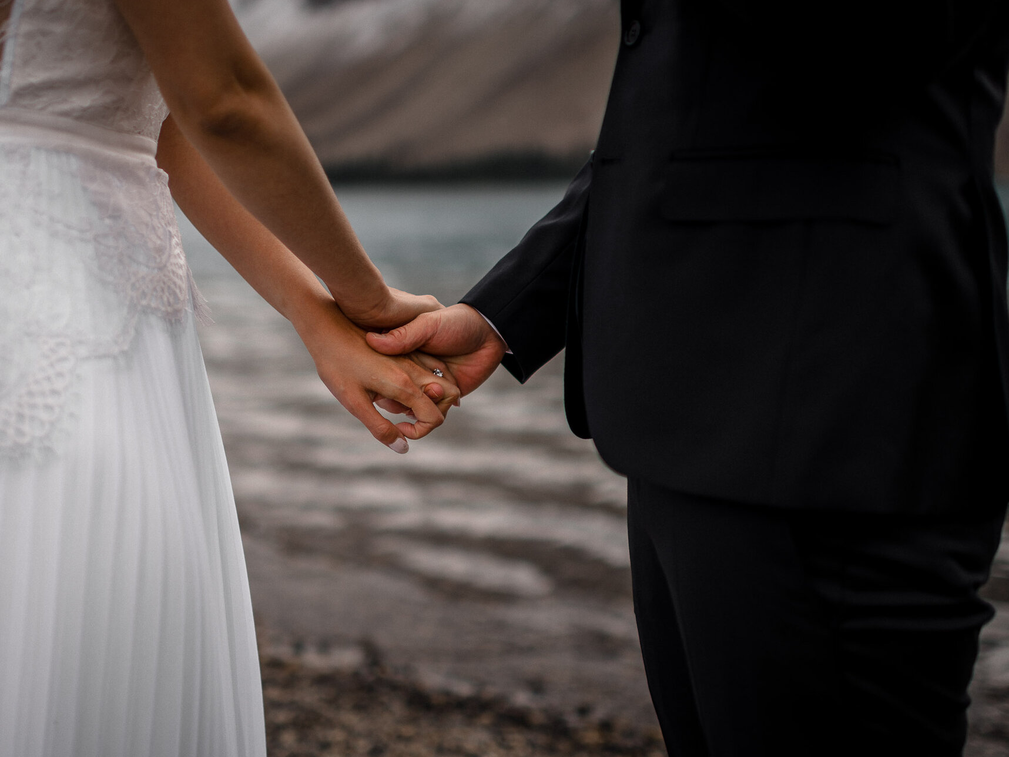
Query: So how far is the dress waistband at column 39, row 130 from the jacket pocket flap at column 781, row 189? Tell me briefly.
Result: Around 27.3 inches, point to point.
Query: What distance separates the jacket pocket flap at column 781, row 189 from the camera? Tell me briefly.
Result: The jacket pocket flap at column 781, row 189 sits about 37.8 inches away.
